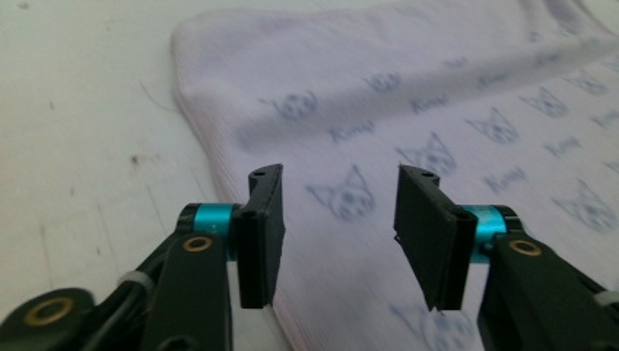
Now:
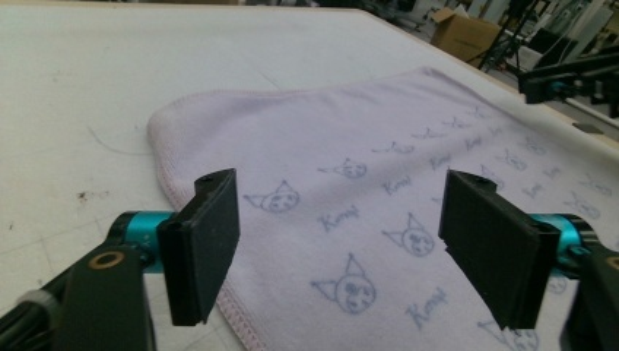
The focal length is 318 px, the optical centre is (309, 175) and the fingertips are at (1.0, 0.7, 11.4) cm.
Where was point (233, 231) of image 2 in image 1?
[280, 220]
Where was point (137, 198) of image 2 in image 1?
[187, 162]
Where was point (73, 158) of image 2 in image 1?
[126, 118]
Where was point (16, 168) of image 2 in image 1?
[75, 129]
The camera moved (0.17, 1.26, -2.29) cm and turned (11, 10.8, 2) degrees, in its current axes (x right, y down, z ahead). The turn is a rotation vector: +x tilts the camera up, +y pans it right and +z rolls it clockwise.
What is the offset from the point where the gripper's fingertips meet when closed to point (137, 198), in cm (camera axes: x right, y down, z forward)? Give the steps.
Match in image 1: (187, 162)
Lens distortion: small
Without the rotation = (187, 162) rotated by (-11, -10.8, -2) degrees = (110, 231)
Shift in y = 231 − 198 = 33 px
Pixels from centre = 231 − 175 = 56 px
Depth = (focal length × move down − pixels from centre × move ahead) ÷ shift = (318 × 1.26 − 56 × (-2.29)) ÷ 33 = (400.68 − (-128.24)) ÷ 33 = 528.92 ÷ 33 = 16.0 cm
Right of the camera = (x − centre x) × depth ÷ focal length = (137 − 309) × 16.0 ÷ 318 = -8.7 cm
Down from the camera = (y − centre y) × depth ÷ focal length = (198 − 175) × 16.0 ÷ 318 = 1.2 cm
From the fingertips = (right, down, depth) − fingertips = (-8.7, 1.2, 16.0) − (1.0, 0.7, 11.4) = (-9.7, 0.5, 4.6) cm
Between the fingers? no
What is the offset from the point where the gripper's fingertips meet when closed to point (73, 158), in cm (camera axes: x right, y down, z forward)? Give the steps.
Match in image 1: (126, 118)
Lens distortion: small
Without the rotation = (126, 118) rotated by (-11, -10.8, -2) degrees = (38, 185)
Shift in x = 38 − 73 = -35 px
Pixels from centre = 38 − 309 = -271 px
Depth = (focal length × move right − pixels from centre × move ahead) ÷ shift = (318 × 0.17 − (-271) × (-2.29)) ÷ (-35) = (54.06 − 620.59) ÷ (-35) = -566.53 ÷ (-35) = 16.2 cm
Right of the camera ≈ -12.2 cm
Down from the camera ≈ -0.9 cm
From the fingertips = (right, down, depth) − fingertips = (-12.2, -0.9, 16.2) − (1.0, 0.7, 11.4) = (-13.2, -1.6, 4.8) cm
Between the fingers? no
